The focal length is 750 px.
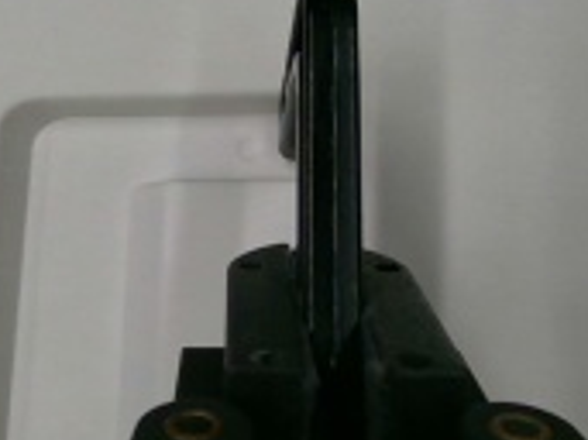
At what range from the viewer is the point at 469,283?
135 millimetres

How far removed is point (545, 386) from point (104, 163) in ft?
0.305

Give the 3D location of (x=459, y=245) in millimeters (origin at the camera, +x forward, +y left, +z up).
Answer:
(138, -29, -5)

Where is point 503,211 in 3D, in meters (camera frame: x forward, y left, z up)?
(0.140, -0.038, 0.001)

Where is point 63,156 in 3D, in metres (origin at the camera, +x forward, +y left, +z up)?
(0.153, 0.048, 0.013)

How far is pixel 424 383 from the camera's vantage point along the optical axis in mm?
74

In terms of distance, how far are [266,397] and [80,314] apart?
76 mm

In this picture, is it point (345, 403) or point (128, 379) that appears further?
point (128, 379)

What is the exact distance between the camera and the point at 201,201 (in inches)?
5.73

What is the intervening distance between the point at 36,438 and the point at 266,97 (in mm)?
78

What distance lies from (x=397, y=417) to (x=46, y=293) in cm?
9.1

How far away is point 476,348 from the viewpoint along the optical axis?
0.428 feet

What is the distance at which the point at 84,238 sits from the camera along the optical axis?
0.146 m

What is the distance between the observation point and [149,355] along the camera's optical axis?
13.5 centimetres

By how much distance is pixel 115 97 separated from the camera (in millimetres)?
152

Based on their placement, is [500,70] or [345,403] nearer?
[345,403]

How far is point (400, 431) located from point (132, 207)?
0.289 feet

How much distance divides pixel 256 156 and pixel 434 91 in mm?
37

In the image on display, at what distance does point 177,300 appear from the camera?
139mm

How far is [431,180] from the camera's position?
143 mm

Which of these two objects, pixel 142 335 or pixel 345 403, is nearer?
pixel 345 403
